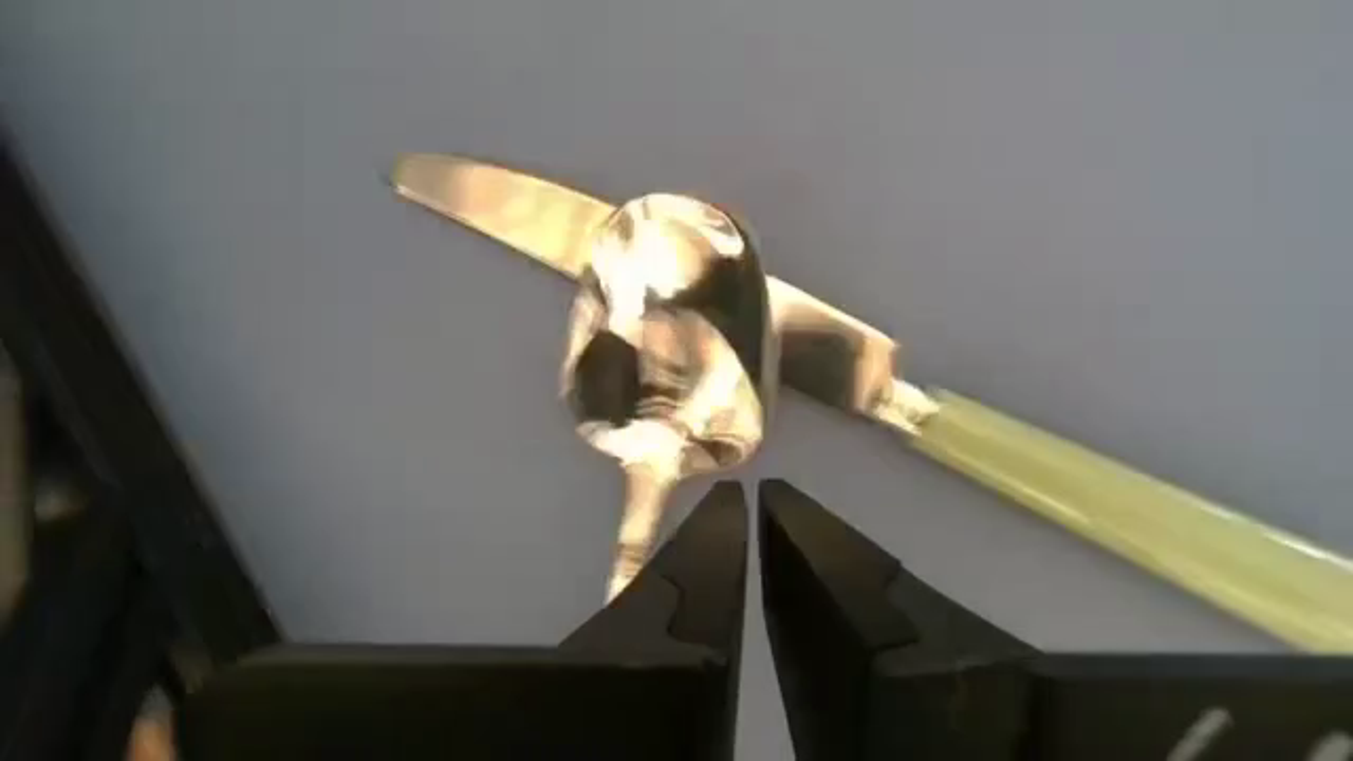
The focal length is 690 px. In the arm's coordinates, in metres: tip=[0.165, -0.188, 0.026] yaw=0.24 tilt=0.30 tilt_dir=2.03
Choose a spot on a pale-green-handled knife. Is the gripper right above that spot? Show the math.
Pale-green-handled knife: at (1015, 476)
Spot straight below the gripper: (741, 460)
Gap right in the picture ≈ 0.056 m
Gap up in the picture ≈ -0.001 m
Picture right, in the arm's axes = (cos(yaw), sin(yaw)) = (cos(0.24), sin(0.24)) = (0.971, 0.238)
Picture up, in the arm's axes = (-sin(yaw), cos(yaw)) = (-0.238, 0.971)
Move = gap right × picture right + gap up × picture up = 0.056 × (0.971, 0.238) + (-0.001) × (-0.238, 0.971) = (0.055, 0.012) m
Goal = tip + move = (0.165, -0.188) + (0.055, 0.012) = (0.220, -0.176) m
Distance to move = √(0.055² + 0.012²) = 0.056 m
Lined up (within 0.02 m)? 0.056 ≥ 0.02, so no
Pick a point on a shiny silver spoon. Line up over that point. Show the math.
Shiny silver spoon: at (666, 362)
Spot straight below the gripper: (741, 460)
Gap right in the picture ≈ -0.014 m
Gap up in the picture ≈ 0.023 m
Picture right, in the arm's axes = (cos(yaw), sin(yaw)) = (cos(0.24), sin(0.24)) = (0.971, 0.238)
Picture up, in the arm's axes = (-sin(yaw), cos(yaw)) = (-0.238, 0.971)
Move = gap right × picture right + gap up × picture up = -0.014 × (0.971, 0.238) + 0.023 × (-0.238, 0.971) = (-0.019, 0.019) m
Goal = tip + move = (0.165, -0.188) + (-0.019, 0.019) = (0.146, -0.169) m
Distance to move = √((-0.019)² + 0.019²) = 0.027 m
Lined up before the move (within 0.02 m)? 0.027 ≥ 0.02, so no
